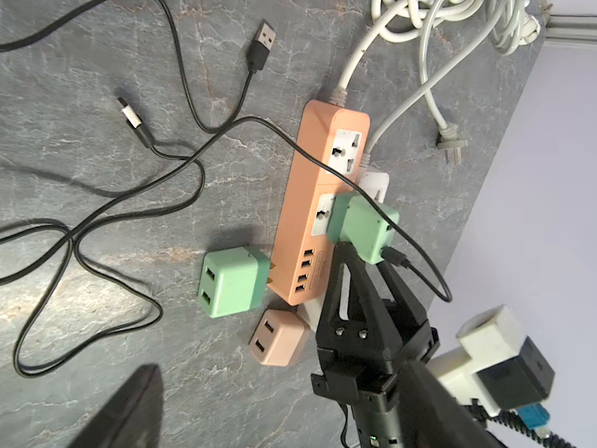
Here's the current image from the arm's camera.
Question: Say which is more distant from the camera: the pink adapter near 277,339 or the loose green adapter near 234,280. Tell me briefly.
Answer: Looks like the pink adapter.

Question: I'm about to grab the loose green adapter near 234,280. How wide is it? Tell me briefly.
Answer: The loose green adapter near 234,280: about 5.2 cm.

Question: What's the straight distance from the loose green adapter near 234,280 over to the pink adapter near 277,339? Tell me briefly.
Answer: I get 9.2 cm.

